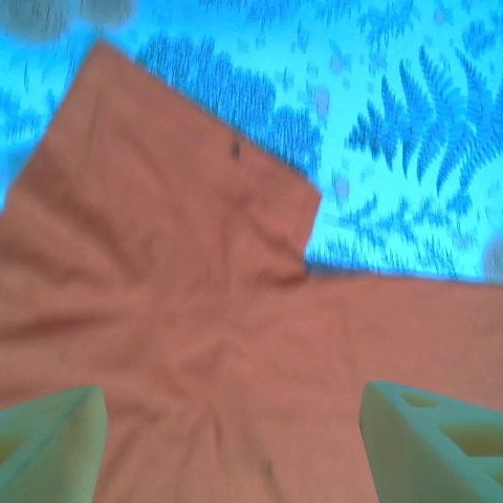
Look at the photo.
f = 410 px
**Question:** How much lateral travel brings the tool tip in line with the orange cloth near x=136, y=271?
**Answer:** 5.6 centimetres left.

**Question:** How far should the end effector advance along its axis to be level with the orange cloth near x=136, y=271?
**Answer:** 14.8 centimetres.

